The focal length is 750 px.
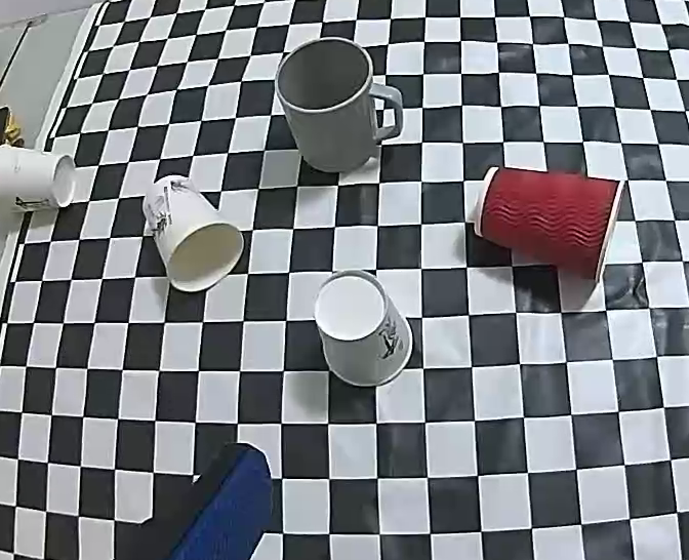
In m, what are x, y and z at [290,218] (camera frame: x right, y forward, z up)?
(-0.057, 0.664, 0.062)

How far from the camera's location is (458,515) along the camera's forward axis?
0.52 metres

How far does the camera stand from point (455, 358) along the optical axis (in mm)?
572

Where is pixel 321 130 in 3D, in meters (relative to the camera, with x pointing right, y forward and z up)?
(-0.026, 0.614, 0.144)

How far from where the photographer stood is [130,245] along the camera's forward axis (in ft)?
2.25

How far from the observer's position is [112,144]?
2.506 ft

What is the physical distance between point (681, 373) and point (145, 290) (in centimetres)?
54.6

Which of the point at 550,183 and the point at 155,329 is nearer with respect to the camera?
the point at 550,183

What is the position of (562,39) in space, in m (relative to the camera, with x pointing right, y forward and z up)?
(0.254, 0.706, 0.297)

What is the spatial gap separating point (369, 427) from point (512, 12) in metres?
0.53

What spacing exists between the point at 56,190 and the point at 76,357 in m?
0.20

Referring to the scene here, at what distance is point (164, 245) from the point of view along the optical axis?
0.60 m

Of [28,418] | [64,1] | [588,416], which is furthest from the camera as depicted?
[64,1]

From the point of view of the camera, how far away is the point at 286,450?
567mm

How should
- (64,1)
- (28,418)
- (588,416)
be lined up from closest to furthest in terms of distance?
(588,416) < (28,418) < (64,1)

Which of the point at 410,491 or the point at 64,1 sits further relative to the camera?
the point at 64,1

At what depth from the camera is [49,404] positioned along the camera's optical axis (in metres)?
0.63

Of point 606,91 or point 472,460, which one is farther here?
point 606,91

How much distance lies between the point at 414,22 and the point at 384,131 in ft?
0.64

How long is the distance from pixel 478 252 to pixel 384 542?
0.29m

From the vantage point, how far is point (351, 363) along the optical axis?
53.8cm

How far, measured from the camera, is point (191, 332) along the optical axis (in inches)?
24.79

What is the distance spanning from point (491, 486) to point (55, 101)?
2.481 ft
